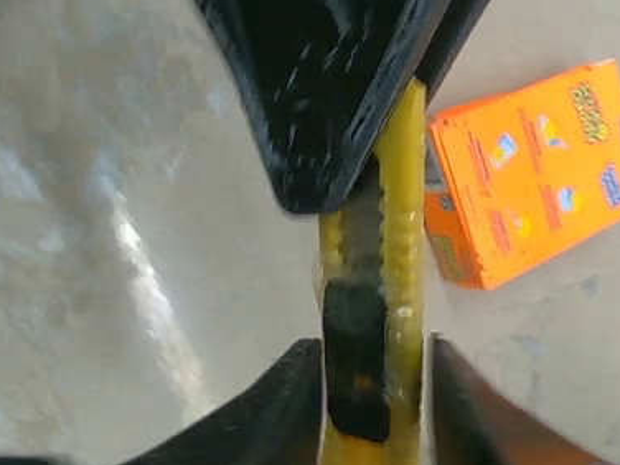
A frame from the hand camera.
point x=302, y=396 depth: 10.8 cm
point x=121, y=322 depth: 33.5 cm
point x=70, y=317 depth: 32.6 cm
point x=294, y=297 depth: 37.2 cm
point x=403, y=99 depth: 11.2 cm
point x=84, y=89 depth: 33.0 cm
